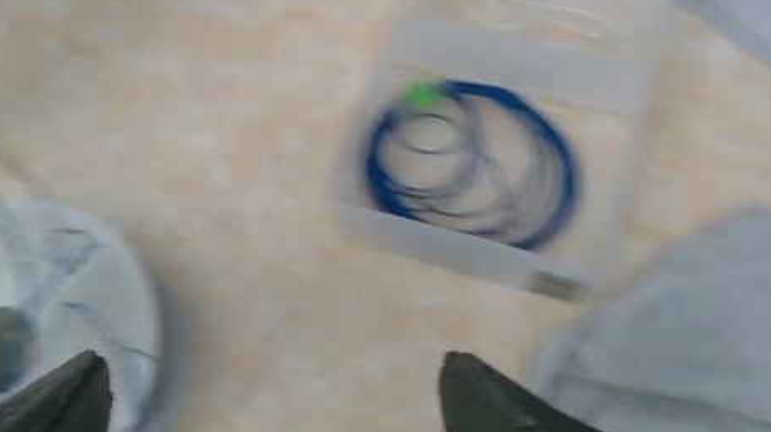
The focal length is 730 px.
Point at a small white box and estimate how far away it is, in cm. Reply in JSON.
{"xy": [537, 2], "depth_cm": 53.5}
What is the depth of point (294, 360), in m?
0.469
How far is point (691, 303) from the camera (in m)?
0.412
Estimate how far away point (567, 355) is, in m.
0.425
